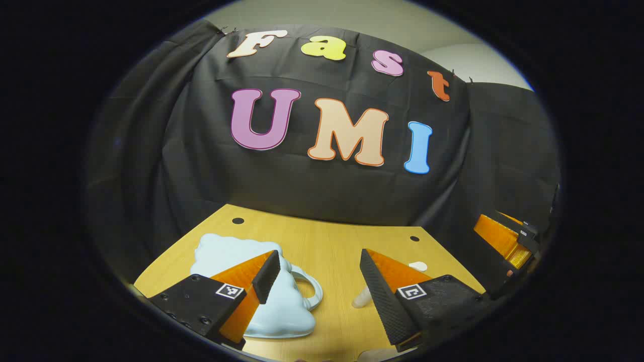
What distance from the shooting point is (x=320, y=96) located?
0.589 metres

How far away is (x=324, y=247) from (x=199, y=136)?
783 mm

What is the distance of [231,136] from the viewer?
613 millimetres

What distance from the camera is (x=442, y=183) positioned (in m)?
0.734

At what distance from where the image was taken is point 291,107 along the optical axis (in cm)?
59.8

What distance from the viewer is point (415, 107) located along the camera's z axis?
62.5 centimetres

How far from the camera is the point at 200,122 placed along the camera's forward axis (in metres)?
0.549

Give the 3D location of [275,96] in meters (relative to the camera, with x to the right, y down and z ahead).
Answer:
(-0.194, -0.420, 0.570)

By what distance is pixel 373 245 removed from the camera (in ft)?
1.907

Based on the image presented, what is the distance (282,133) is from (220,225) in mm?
503

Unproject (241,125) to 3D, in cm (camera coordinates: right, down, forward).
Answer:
(-34.8, -28.6, 60.3)

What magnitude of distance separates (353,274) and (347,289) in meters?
0.070

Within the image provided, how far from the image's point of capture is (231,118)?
58.5 cm

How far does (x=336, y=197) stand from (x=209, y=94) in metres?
0.844

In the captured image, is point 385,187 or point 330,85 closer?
point 330,85

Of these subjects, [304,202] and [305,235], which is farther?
[304,202]

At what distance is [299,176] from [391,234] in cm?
52.9

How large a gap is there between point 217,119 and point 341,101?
22.17 inches

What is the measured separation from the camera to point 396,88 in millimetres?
593

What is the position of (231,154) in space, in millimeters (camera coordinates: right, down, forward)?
(-408, -152, 642)

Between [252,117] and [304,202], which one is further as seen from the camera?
[304,202]
